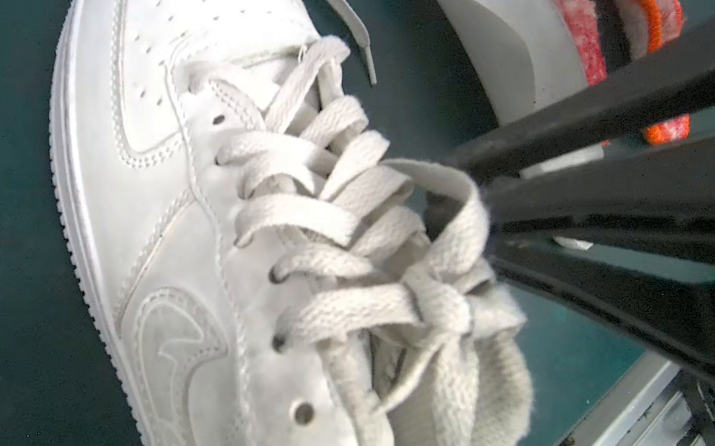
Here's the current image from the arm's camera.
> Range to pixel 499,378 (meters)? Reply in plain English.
Its depth is about 0.105 m.
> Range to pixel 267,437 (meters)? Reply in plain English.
Its depth is about 0.081 m.
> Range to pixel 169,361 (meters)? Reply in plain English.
Its depth is about 0.103 m.
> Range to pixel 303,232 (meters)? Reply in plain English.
Its depth is about 0.109 m.
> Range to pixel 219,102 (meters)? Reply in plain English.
Its depth is about 0.128 m.
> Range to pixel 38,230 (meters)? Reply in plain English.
Its depth is about 0.139 m.
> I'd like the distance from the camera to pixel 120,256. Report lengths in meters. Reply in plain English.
Close to 0.115 m.
